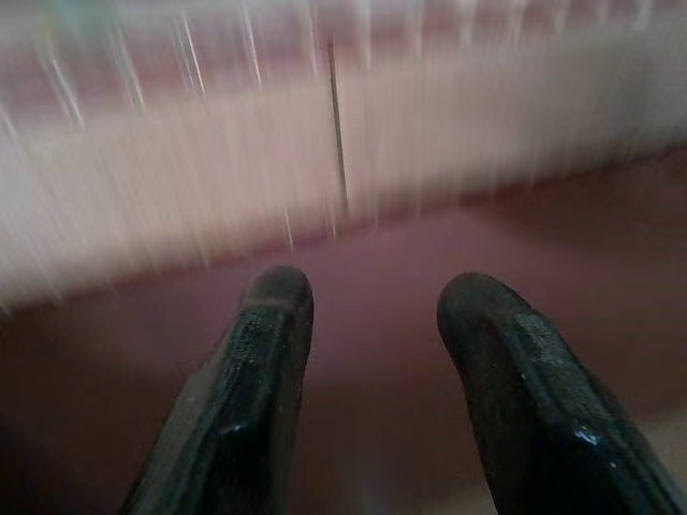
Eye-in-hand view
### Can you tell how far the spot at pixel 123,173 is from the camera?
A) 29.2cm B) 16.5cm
B)

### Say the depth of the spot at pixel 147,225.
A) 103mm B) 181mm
B)

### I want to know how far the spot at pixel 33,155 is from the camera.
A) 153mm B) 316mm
A)

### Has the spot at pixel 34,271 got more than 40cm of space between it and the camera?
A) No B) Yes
A)

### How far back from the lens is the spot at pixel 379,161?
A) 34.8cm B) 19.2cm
B)

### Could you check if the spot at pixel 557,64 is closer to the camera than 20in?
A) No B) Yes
B)

